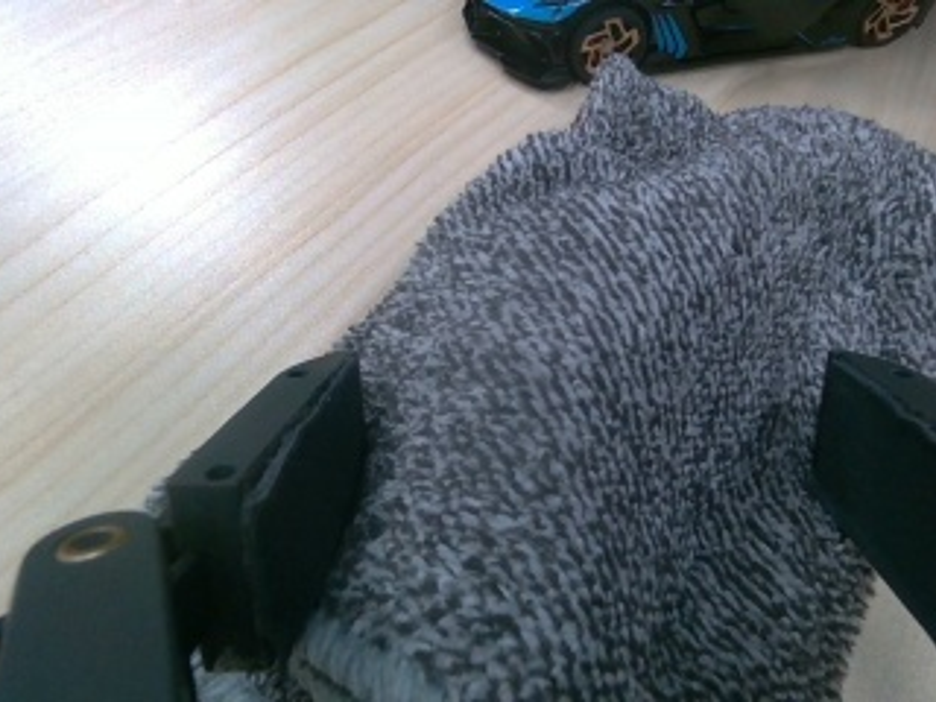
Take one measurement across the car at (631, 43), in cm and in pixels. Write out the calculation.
Actual size ≈ 12.9 cm
Edges: (478, 43), (890, 43)
Apparent size = 890 - 478 = 412 px
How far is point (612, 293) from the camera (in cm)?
8.0
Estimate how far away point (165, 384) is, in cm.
12.6
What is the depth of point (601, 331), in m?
0.077
